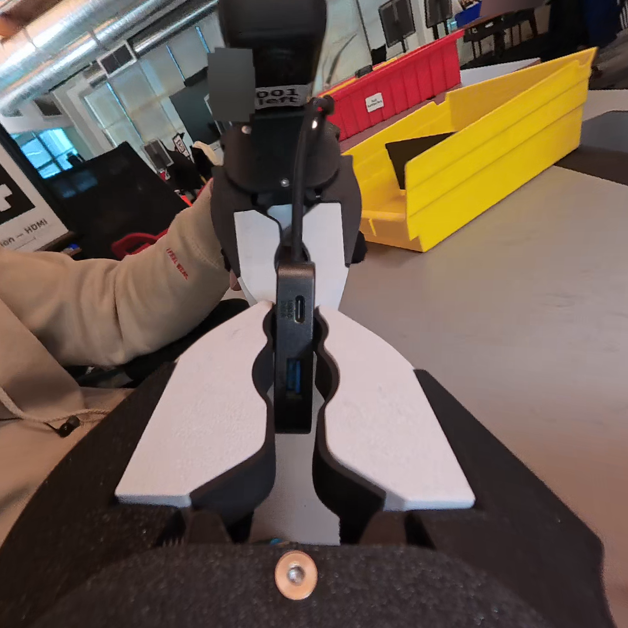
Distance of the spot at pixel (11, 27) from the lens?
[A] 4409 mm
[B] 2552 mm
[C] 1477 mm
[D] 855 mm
A
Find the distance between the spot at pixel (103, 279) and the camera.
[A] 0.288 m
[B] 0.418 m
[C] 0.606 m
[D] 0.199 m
B
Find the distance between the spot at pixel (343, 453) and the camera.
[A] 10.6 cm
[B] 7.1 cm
B
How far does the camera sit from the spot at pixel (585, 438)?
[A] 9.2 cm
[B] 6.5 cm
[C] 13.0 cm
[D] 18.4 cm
D
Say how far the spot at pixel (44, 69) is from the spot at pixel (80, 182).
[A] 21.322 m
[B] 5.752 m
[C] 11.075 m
B
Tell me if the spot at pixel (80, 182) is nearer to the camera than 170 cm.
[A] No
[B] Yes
B
